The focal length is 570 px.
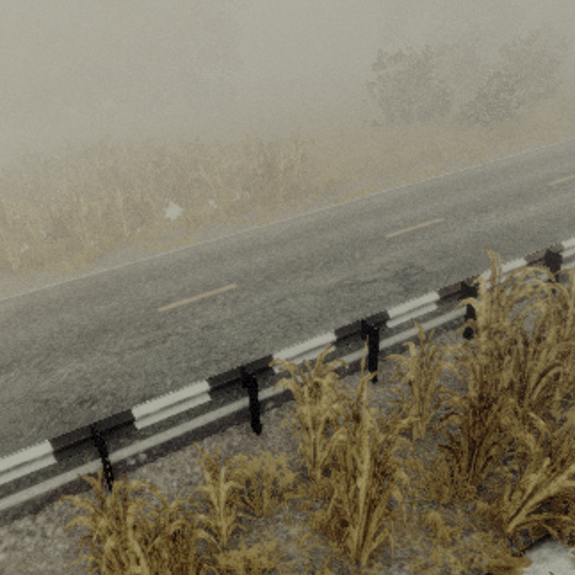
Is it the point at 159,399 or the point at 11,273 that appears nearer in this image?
the point at 159,399

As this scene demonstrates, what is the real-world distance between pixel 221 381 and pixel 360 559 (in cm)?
270

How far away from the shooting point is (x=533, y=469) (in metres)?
5.36

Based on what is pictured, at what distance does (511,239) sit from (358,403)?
30.7ft

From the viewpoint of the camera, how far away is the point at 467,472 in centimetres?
596

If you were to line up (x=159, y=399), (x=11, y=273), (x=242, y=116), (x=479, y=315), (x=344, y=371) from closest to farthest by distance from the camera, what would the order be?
(x=159, y=399) → (x=479, y=315) → (x=344, y=371) → (x=11, y=273) → (x=242, y=116)

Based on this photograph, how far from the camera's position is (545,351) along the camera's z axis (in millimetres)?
6670

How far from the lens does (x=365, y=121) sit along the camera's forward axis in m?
30.7

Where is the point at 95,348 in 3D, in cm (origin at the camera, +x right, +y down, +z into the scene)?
(-329, 104, 934)

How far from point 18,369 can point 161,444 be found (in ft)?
11.1

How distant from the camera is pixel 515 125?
26.8m

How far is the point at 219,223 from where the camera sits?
683 inches

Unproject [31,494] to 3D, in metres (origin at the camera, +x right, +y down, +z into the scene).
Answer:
(-3.01, 2.41, 6.07)

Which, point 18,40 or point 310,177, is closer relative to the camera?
point 310,177

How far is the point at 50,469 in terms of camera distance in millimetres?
6466

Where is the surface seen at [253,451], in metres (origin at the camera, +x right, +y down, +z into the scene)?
(-0.43, 2.08, 6.96)

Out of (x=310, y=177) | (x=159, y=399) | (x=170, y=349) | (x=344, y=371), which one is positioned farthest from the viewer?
(x=310, y=177)

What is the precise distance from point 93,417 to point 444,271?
735cm

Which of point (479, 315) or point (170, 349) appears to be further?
point (170, 349)
